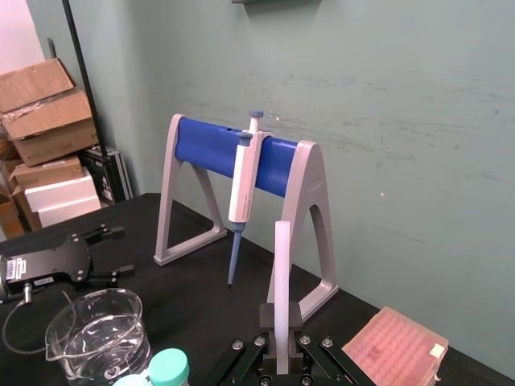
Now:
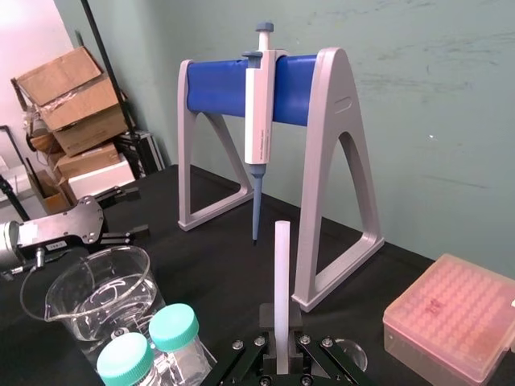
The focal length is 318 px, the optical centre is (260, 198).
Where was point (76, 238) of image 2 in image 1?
[64, 275]
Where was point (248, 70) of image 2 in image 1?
[239, 146]
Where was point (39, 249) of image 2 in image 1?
[27, 285]
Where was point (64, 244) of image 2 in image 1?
[51, 280]
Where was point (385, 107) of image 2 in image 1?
[345, 164]
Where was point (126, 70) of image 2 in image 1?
[101, 87]
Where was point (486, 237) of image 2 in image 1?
[421, 283]
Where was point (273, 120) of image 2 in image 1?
[256, 186]
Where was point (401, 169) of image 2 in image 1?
[356, 218]
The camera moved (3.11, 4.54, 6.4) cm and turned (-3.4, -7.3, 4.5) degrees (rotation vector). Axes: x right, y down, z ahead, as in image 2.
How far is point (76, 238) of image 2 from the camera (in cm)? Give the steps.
Same point in image 1: (64, 275)
Lens distortion: small
Without the rotation = (64, 275) rotated by (3.4, 7.3, -4.5) degrees = (123, 263)
Disparity in x = 123 - 76 = 47 px
Pixels from centre = 123 - 260 = -137 px
Depth = (focal length · move right - pixels from centre · move ahead) / disparity = (318 · 3.11 - (-137) · 6.4) / 47 = (988.98 - (-876.8)) / 47 = 1865.78 / 47 = 39.7 cm
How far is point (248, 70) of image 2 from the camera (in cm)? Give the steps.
Same point in image 1: (239, 146)
Lens distortion: small
Without the rotation = (239, 146) rotated by (3.4, 7.3, -4.5) degrees = (275, 127)
Disparity in y = 127 - 70 = 57 px
Pixels from centre = 127 - 198 = -71 px
Depth = (focal length · move down - pixels from centre · move ahead) / disparity = (318 · 4.54 - (-71) · 6.4) / 57 = (1443.72 - (-454.4)) / 57 = 1898.12 / 57 = 33.3 cm
